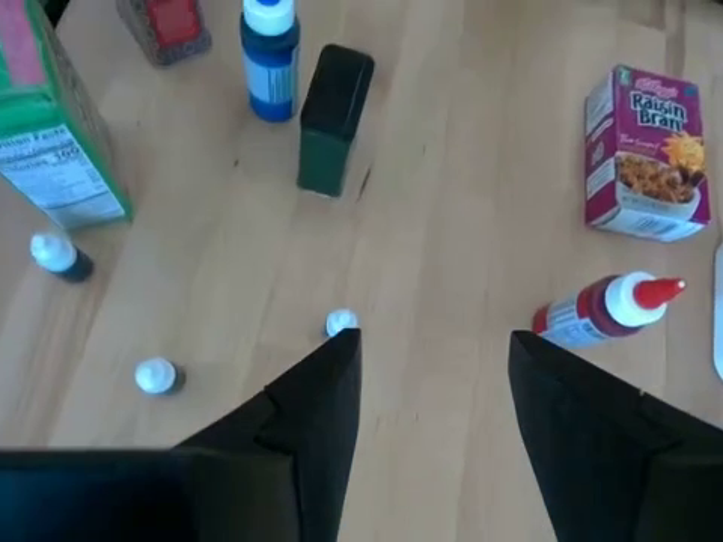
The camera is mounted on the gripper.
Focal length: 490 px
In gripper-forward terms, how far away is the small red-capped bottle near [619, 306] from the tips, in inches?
Approximately 5.4 inches.
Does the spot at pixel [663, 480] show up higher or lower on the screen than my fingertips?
Lower.
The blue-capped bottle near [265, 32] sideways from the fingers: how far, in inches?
Left by 3.3 inches.
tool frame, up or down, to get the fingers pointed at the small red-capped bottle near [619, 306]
Down.
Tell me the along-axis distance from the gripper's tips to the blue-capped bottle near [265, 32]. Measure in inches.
Approximately 8.0 inches.
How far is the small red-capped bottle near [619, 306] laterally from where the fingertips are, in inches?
Right by 4.2 inches.
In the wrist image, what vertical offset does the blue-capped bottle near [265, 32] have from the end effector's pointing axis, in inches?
Up by 3.3 inches.
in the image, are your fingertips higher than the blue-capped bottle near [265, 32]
No.
